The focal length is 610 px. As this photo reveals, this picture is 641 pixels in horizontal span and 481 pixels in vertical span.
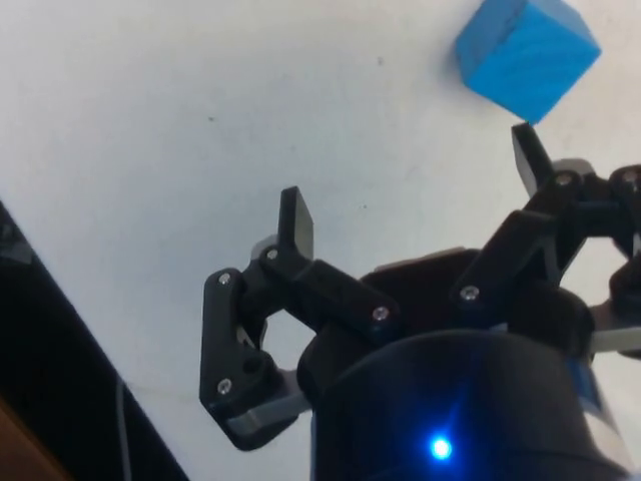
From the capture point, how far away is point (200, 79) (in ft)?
1.240

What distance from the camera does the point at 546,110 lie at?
0.322 meters

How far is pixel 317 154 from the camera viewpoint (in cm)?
41.0

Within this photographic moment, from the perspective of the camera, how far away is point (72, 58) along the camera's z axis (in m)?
0.375

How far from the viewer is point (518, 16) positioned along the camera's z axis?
0.958ft

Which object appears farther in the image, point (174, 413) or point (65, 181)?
point (174, 413)

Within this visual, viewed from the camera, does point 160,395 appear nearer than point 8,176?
No

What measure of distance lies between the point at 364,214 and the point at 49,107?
222mm

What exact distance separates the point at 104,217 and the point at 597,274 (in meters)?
0.375

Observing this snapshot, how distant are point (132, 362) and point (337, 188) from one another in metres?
0.286

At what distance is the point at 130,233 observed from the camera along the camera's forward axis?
0.470 meters

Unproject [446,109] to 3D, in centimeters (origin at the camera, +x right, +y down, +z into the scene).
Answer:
(7.7, -8.8, 38.1)

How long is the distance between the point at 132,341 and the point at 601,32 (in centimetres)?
44.4

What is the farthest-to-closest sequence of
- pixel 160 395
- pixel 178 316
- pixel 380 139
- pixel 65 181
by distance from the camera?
pixel 160 395 → pixel 178 316 → pixel 65 181 → pixel 380 139

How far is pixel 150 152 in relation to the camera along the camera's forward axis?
418 mm

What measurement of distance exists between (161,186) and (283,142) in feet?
0.323

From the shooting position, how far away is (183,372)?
1.928 ft

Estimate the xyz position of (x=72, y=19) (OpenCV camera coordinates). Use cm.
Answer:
(-14.6, -13.5, 35.9)

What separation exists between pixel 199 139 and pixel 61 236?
0.503 ft

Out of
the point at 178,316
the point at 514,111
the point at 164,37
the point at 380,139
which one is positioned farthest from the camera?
the point at 178,316

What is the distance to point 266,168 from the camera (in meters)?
0.420

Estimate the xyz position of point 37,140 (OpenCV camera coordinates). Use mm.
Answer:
(-194, -75, 418)
